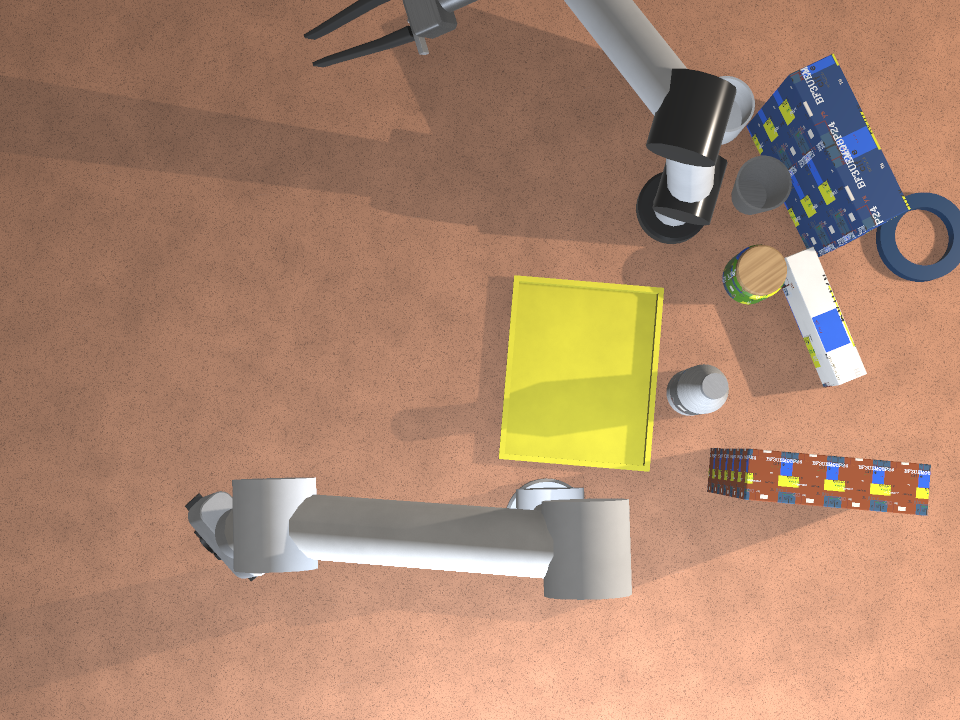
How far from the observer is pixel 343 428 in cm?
207.6

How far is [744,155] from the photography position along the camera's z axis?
2.094 m

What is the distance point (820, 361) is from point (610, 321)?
0.273 metres

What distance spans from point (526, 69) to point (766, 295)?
43.6cm

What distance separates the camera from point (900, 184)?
2.092m

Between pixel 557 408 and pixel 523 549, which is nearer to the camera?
pixel 523 549

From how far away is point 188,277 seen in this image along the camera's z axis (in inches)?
82.16

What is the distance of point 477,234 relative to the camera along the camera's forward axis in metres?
2.089

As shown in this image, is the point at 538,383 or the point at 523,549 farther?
the point at 538,383

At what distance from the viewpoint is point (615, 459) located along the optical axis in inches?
81.50

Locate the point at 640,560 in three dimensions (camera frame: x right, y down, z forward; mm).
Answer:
(207, 259, 2066)

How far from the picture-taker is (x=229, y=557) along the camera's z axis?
1.694 m

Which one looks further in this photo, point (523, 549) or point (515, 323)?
point (515, 323)

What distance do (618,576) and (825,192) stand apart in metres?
0.636

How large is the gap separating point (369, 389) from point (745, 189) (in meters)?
0.556

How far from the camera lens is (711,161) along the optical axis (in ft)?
5.096

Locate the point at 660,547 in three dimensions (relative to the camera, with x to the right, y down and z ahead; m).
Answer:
(0.233, 0.242, 2.067)
